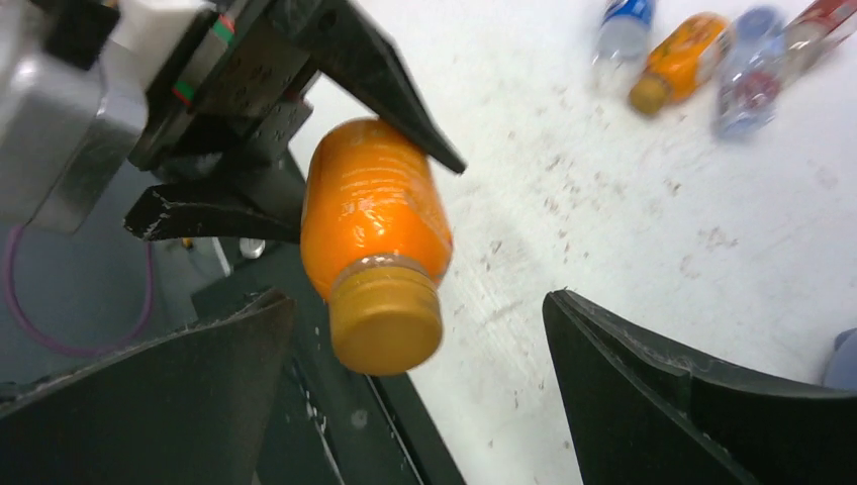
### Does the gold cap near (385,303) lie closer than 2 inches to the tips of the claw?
Yes

